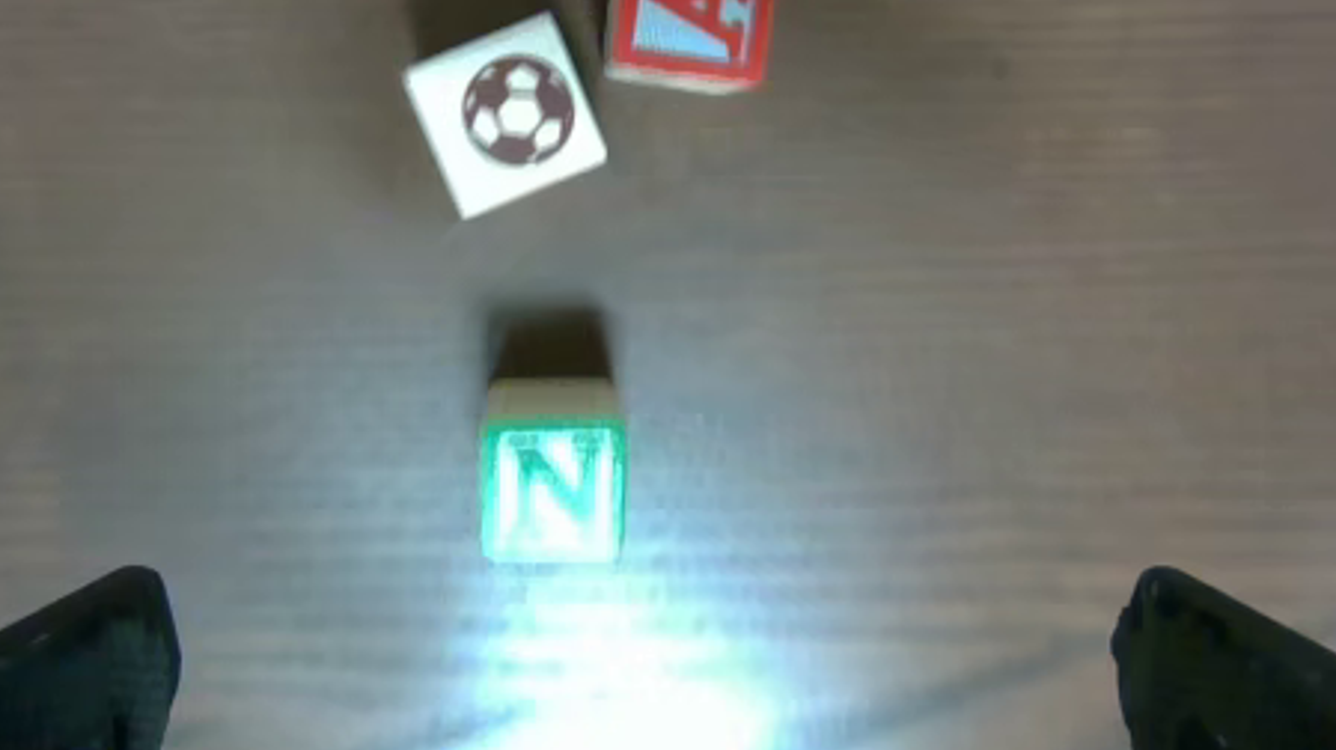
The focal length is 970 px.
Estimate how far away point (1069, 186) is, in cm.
22.9
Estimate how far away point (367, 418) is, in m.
0.219
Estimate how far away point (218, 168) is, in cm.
20.9
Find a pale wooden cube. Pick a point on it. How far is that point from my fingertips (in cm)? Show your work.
Where the fingertips would meet: at (628, 625), depth ≈ 9.5 cm
Pale wooden cube: at (495, 90), depth ≈ 18.3 cm
Ahead = object depth - fingertip depth = 18.3 - 9.5 = 8.8 cm
Right of the fingertips ≈ -2.6 cm
Down from the fingertips ≈ -7.0 cm
Total distance = √(ahead² + right² + down²) = √(8.8² + (-2.6)² + (-7.0)²) = 11.5 cm
